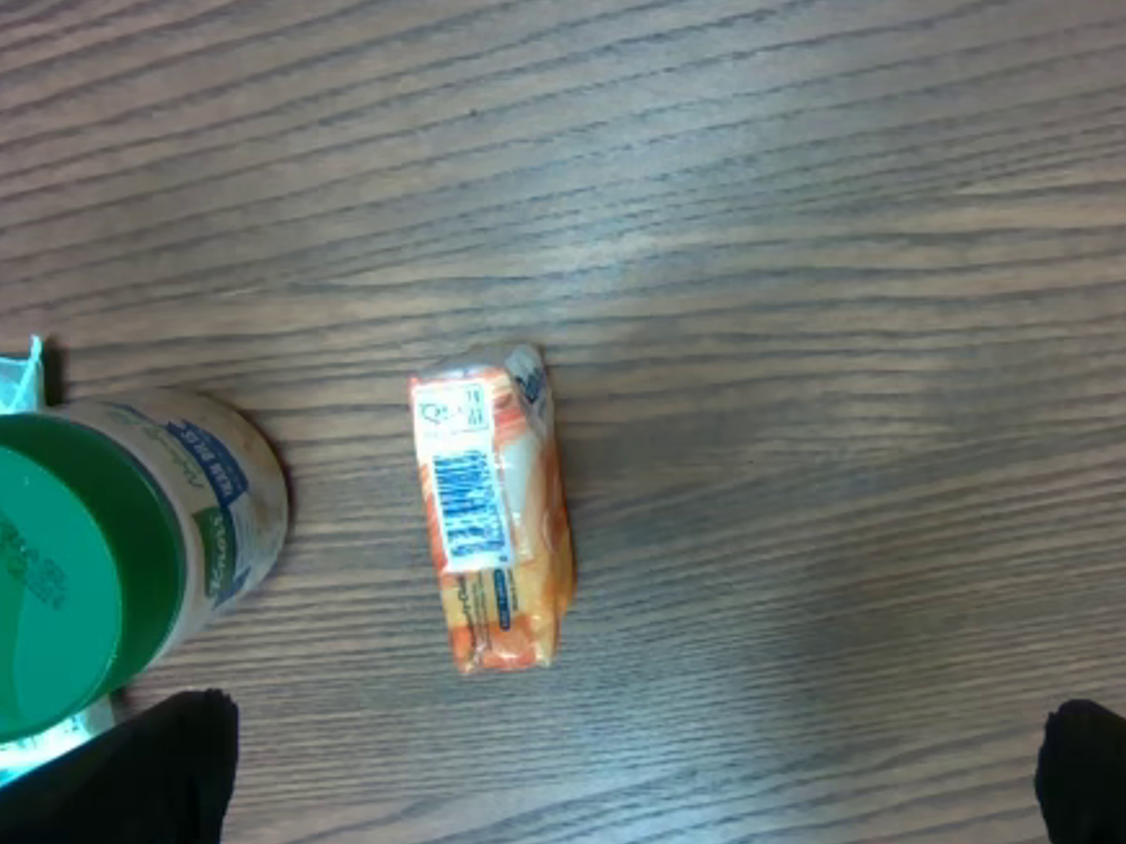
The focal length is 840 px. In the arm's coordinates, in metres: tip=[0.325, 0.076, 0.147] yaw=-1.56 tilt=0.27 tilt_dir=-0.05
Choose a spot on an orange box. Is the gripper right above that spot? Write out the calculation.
Orange box: pixel (485, 438)
Spot straight below the gripper: (637, 467)
Error right in the picture ≈ -0.035 m
Error up in the picture ≈ 0.017 m
Picture right, in the arm's axes = (cos(yaw), sin(yaw)) = (cos(-1.56), sin(-1.56)) = (0.011, -1.000)
Picture up, in the arm's axes = (-sin(yaw), cos(yaw)) = (1.000, 0.011)
Move = error right × picture right + error up × picture up = -0.035 × (0.011, -1.000) + 0.017 × (1.000, 0.011) = (0.017, 0.035) m
New position = tip + move = (0.325, 0.076) + (0.017, 0.035) = (0.342, 0.111) m
Length of the move = √(0.017² + 0.035²) = 0.039 m
Lined up (within 0.02 m)? 0.039 ≥ 0.02, so no
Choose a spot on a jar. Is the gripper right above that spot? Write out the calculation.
Jar: pixel (47, 537)
Spot straight below the gripper: (637, 467)
Error right in the picture ≈ -0.117 m
Error up in the picture ≈ 0.002 m
Picture right, in the arm's axes = (cos(yaw), sin(yaw)) = (cos(-1.56), sin(-1.56)) = (0.011, -1.000)
Picture up, in the arm's axes = (-sin(yaw), cos(yaw)) = (1.000, 0.011)
Move = error right × picture right + error up × picture up = -0.117 × (0.011, -1.000) + 0.002 × (1.000, 0.011) = (0.001, 0.117) m
New position = tip + move = (0.325, 0.076) + (0.001, 0.117) = (0.326, 0.193) m
Length of the move = √(0.001² + 0.117²) = 0.117 m
Lined up (within 0.02 m)? 0.117 ≥ 0.02, so no
